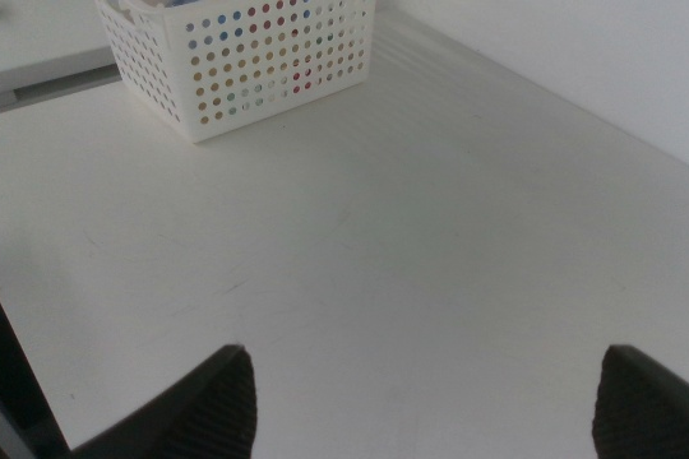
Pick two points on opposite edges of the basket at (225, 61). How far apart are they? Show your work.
True size: about 27.2 cm
Edges: (120, 70), (368, 70)
Apparent size = 368 - 120 = 248 px
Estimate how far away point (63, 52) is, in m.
0.708
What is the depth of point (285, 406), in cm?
38.6
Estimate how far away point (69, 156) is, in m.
0.564
